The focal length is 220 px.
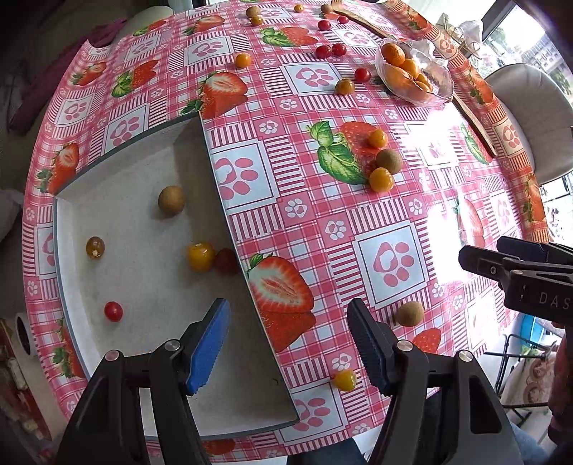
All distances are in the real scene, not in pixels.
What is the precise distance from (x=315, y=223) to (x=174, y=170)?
15.0cm

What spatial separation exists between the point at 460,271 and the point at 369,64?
1.051 ft

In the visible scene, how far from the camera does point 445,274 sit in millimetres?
203

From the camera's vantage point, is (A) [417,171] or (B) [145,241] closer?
(B) [145,241]

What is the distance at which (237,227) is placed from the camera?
0.19 meters

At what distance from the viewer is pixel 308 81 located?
0.22 meters

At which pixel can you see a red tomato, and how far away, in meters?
(114, 311), 0.154 meters

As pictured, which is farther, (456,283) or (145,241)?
(456,283)

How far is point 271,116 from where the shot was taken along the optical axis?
8.30 inches

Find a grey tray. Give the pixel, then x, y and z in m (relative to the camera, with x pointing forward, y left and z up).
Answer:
(150, 167), at (0.190, 0.145, 0.080)

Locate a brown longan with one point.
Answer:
(171, 200)

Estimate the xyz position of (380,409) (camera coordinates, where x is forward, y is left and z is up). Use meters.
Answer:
(0.175, -0.100, -0.179)

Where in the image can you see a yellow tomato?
(201, 256)

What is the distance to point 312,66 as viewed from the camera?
227mm

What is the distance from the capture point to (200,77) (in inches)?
8.38

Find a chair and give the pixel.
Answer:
(529, 107)

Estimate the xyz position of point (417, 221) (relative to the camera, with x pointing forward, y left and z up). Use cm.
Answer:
(20.8, -13.8, 2.4)

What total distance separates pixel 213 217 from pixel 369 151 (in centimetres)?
17.4

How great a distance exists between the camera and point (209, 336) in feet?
0.27

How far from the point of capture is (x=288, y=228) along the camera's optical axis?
197 millimetres

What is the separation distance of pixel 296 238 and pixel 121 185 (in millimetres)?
199
